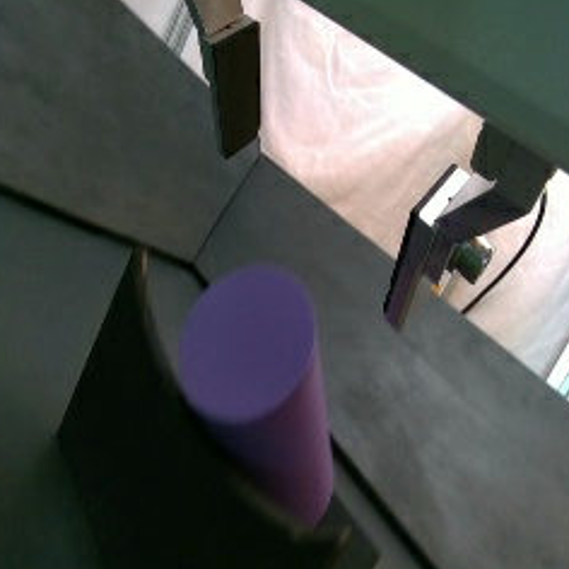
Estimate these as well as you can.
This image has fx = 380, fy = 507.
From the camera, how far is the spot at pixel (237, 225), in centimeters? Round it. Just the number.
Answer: 51
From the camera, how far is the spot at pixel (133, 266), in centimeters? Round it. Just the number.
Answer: 16
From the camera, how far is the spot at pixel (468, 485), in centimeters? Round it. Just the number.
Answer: 31
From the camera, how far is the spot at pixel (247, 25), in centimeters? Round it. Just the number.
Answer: 14
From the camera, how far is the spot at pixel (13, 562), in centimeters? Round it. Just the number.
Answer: 12
